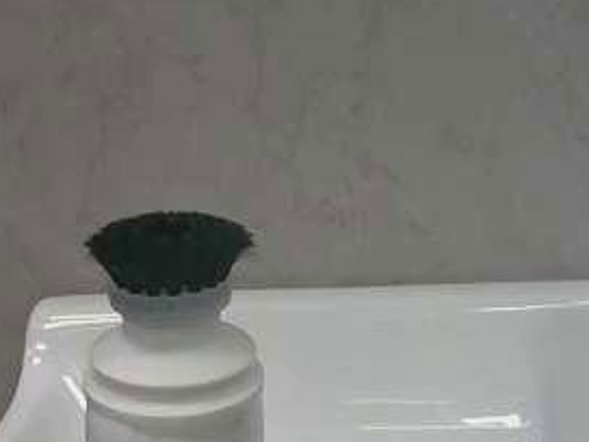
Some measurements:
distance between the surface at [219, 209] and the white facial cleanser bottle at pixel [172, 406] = 8.2 inches
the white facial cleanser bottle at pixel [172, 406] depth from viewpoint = 6.6 inches
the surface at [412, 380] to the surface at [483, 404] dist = 1.1 inches
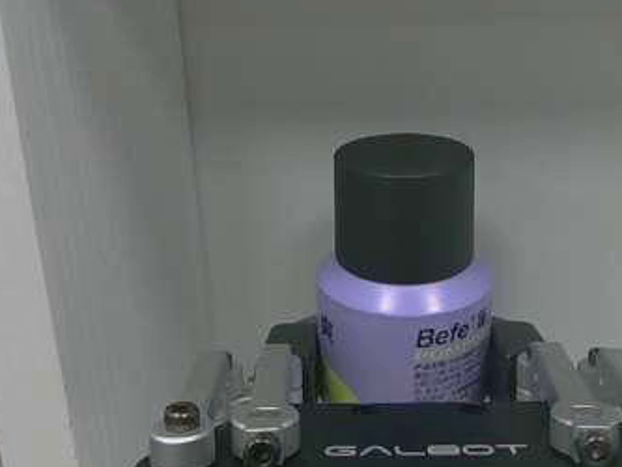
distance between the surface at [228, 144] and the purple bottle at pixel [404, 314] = 3.3 inches
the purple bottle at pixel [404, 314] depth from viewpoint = 6.7 inches
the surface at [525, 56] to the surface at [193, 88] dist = 3.9 inches
